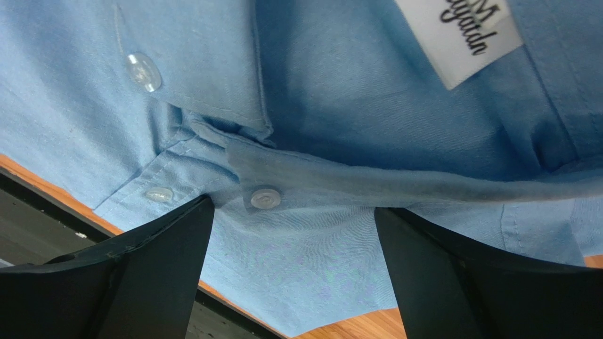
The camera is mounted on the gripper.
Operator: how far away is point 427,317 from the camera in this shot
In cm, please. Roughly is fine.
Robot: roughly 10cm
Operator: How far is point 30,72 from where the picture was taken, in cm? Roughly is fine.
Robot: roughly 11cm
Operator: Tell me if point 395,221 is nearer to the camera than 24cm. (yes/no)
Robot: yes
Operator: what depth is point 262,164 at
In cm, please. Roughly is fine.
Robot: roughly 11cm
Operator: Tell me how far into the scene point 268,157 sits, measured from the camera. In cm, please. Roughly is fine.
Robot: roughly 11cm
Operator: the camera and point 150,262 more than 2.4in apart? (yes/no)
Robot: yes
